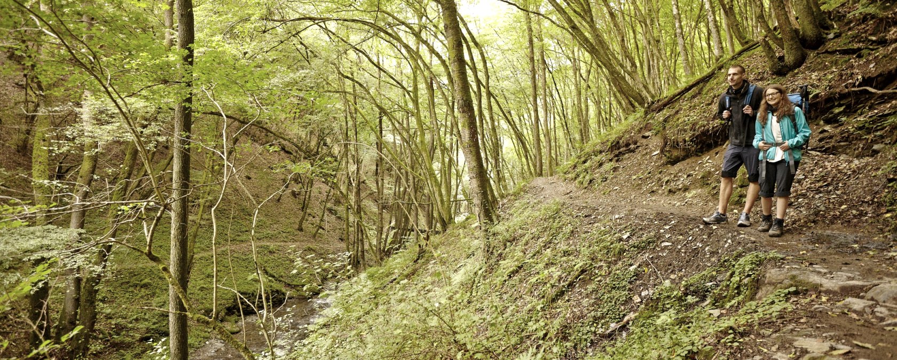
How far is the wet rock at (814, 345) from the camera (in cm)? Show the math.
Edge pixels: (793, 343), (831, 347)
True size ≈ 20.6 cm
Size in pixels = √((831 − 793)² + (347 − 343)²) = 38 px
Focal length ≈ 390 px
Depth = focal length × true size / size in pixels = 390 × 20.6 / 38 = 211.4 cm
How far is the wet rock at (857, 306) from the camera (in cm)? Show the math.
Edge pixels: (838, 304), (871, 308)
True size ≈ 19.1 cm
Size in pixels = √((871 − 838)² + (308 − 304)²) = 33 px
Depth = focal length × true size / size in pixels = 390 × 19.1 / 33 = 225.7 cm
